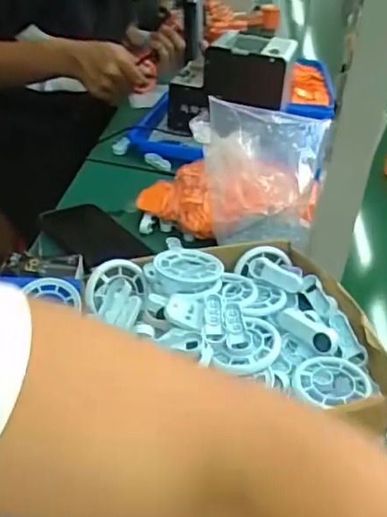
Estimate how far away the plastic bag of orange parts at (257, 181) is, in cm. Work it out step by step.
Edges: (250, 106), (227, 244)
Physical size ≈ 16.1 cm
Size in the image = √((250 − 227)² + (244 − 106)²) = 140 px
Focal length ≈ 540 px
Distance from the camera = focal length × physical size ÷ size in the image = 540 × 16.1 ÷ 140 = 62.1 cm
